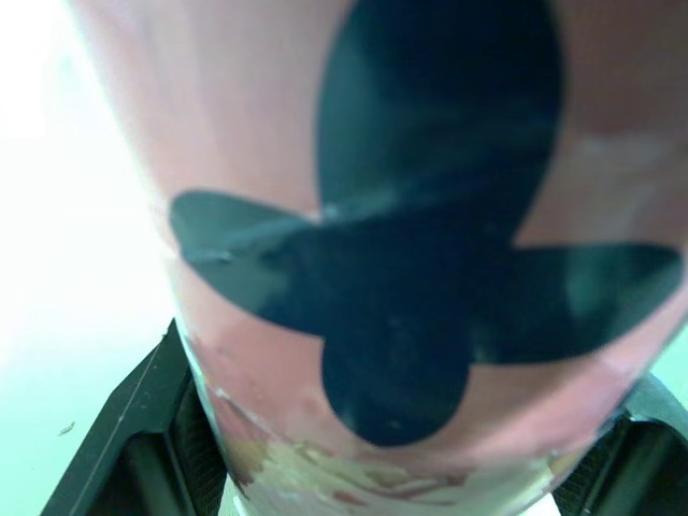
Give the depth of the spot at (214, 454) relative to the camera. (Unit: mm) The depth is 72 millimeters.
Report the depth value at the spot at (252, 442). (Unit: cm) Depth: 6.4 centimeters.
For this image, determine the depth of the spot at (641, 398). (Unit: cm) It's 6.3 centimeters away.
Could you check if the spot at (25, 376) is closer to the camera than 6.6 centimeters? No.
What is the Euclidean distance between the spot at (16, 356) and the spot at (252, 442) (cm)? approx 9.0 centimeters
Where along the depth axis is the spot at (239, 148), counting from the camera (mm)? Somewhere near 49 millimeters.
